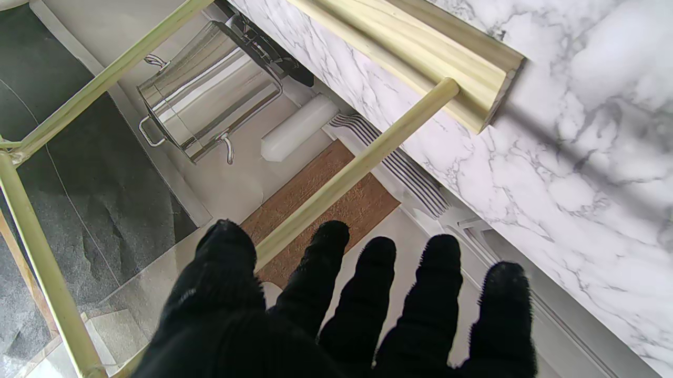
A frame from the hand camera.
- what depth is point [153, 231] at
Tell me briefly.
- In camera coordinates, point [153, 231] has a depth of 520 millimeters.
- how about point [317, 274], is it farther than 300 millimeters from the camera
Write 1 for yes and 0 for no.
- 0
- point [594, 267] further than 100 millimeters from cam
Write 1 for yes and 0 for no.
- 1
